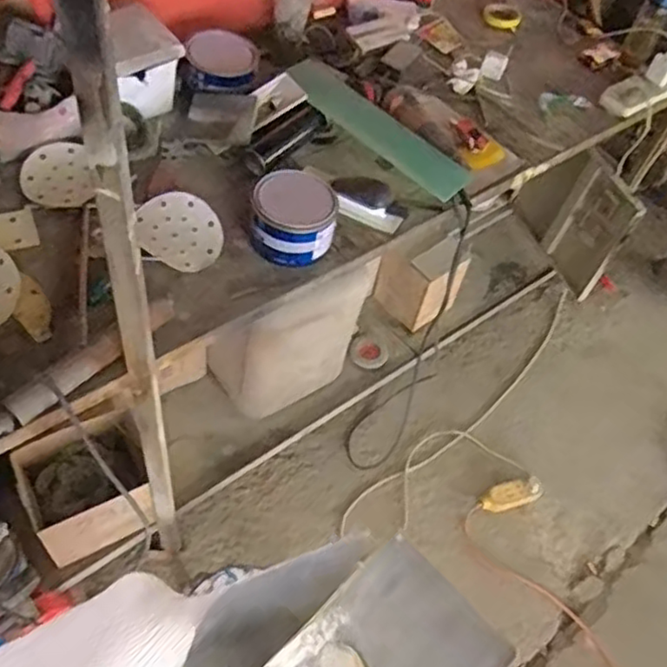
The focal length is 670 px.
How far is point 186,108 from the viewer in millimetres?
1212

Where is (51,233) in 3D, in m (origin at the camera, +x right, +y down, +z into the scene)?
(-0.428, -0.152, 1.013)

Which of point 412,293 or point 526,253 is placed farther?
point 526,253

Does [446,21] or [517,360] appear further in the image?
[517,360]

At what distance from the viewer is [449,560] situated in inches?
59.48

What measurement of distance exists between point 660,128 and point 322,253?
3.322ft

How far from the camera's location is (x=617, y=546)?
158.5 cm

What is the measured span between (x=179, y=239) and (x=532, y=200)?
43.95 inches

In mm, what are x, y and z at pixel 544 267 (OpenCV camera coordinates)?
(604, -187, 1906)

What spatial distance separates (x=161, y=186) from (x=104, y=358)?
36.9cm

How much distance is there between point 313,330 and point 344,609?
38.60 inches

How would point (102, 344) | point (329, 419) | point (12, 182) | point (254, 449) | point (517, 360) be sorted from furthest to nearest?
point (517, 360) → point (329, 419) → point (254, 449) → point (12, 182) → point (102, 344)

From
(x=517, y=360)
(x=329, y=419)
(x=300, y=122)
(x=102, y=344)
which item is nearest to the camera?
(x=102, y=344)

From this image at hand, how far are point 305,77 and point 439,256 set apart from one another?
548 millimetres

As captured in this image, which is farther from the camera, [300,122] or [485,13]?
[485,13]

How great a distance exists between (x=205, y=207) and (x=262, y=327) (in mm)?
267

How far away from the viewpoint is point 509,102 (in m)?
1.386

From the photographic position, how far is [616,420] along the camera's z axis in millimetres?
1762

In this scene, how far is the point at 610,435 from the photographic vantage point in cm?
173.7

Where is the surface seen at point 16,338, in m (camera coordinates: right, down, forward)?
(-0.429, 0.006, 0.902)

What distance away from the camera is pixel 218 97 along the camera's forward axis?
1190 millimetres

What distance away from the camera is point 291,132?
1.174m

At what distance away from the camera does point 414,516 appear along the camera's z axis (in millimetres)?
1568
